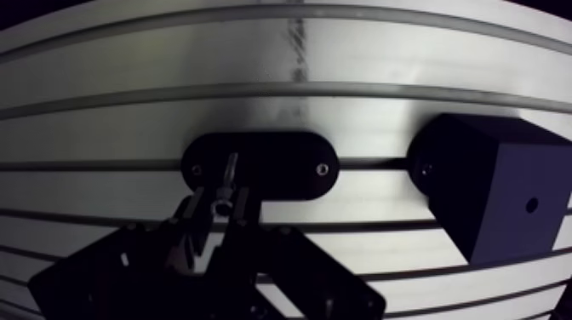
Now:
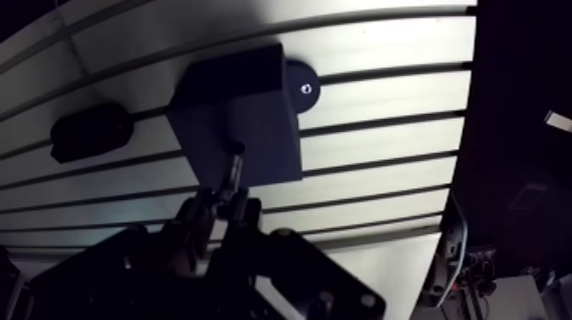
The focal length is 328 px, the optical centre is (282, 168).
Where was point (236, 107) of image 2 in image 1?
[551, 156]
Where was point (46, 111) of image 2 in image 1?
[187, 115]
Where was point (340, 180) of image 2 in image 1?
[502, 275]
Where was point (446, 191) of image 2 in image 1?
[563, 287]
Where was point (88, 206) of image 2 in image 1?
hidden
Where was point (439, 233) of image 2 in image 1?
out of view
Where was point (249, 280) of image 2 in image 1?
on the gripper
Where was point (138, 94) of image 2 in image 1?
[362, 133]
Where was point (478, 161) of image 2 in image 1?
hidden
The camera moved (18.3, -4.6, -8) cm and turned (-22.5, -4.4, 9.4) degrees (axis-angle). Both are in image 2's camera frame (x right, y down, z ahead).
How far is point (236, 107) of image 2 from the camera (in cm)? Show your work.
Match in image 1: (551, 156)
Lens distortion: too large to triangulate
Estimated depth ≈ 18.9 cm
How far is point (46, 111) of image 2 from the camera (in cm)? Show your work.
Match in image 1: (187, 115)
Lens distortion: too large to triangulate
Estimated depth ≈ 26.6 cm
